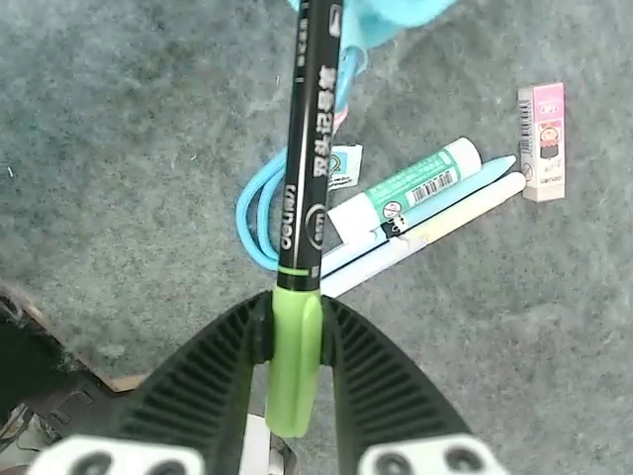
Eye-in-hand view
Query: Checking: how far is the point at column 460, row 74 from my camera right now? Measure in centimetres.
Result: It's about 23.2 centimetres away.
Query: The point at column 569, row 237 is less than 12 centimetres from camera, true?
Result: Nope
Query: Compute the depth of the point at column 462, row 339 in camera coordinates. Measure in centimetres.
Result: 26.4 centimetres.
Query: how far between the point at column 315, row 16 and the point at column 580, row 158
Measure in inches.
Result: They're about 7.7 inches apart.
